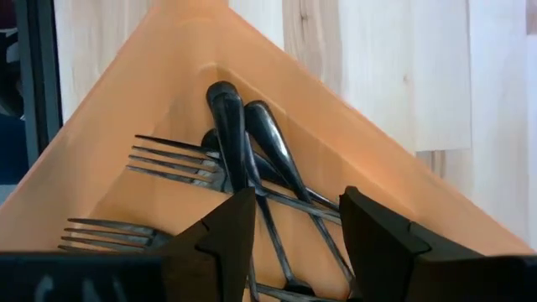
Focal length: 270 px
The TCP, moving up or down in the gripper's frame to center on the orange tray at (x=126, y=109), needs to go 0.021 metres up.
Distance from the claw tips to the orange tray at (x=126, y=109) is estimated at 0.130 metres.
